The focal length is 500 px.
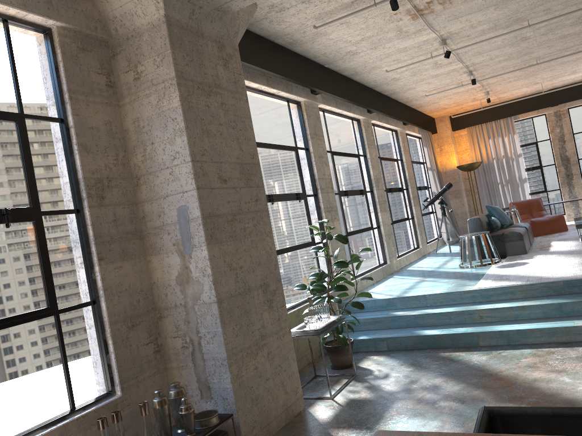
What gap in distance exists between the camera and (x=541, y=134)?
12416 millimetres

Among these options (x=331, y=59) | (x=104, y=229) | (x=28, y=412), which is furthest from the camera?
(x=331, y=59)

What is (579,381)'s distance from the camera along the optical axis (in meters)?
3.75

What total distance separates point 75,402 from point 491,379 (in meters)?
3.13

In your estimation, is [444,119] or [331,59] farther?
[444,119]

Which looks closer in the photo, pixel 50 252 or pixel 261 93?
pixel 50 252

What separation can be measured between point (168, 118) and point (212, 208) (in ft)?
2.32

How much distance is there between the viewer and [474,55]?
7.89 meters

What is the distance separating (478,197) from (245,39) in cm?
882

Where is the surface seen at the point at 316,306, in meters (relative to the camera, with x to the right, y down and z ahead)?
(0.25, 0.87, 4.91)

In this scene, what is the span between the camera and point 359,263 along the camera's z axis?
5.13 metres

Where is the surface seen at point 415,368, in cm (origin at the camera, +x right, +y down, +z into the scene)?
(117, 142, 476)

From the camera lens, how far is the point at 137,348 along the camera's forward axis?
3.55m

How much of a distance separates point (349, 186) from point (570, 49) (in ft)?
15.2

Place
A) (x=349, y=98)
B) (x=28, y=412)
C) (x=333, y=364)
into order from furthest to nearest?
(x=349, y=98), (x=333, y=364), (x=28, y=412)

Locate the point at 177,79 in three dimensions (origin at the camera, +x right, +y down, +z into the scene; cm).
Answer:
(-80, -97, 354)

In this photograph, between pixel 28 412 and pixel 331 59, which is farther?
pixel 331 59

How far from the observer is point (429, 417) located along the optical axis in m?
3.60

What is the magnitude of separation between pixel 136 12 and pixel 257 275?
213cm

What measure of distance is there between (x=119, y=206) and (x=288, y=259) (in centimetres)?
251

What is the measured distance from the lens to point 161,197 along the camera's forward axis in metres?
3.67

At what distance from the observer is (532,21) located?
679cm

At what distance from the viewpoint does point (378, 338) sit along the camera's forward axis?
555 cm
